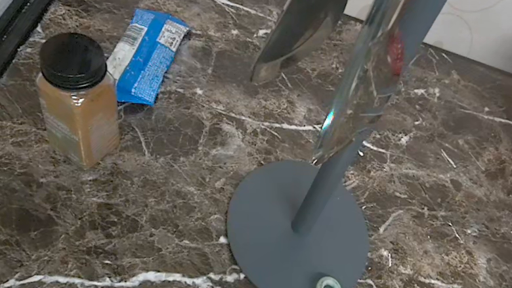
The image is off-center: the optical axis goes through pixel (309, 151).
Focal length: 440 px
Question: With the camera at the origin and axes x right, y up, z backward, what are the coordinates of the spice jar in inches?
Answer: (-6.5, 1.9, -12.2)

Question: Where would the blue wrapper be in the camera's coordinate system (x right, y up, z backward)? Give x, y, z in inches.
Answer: (-6.7, 3.5, -17.6)

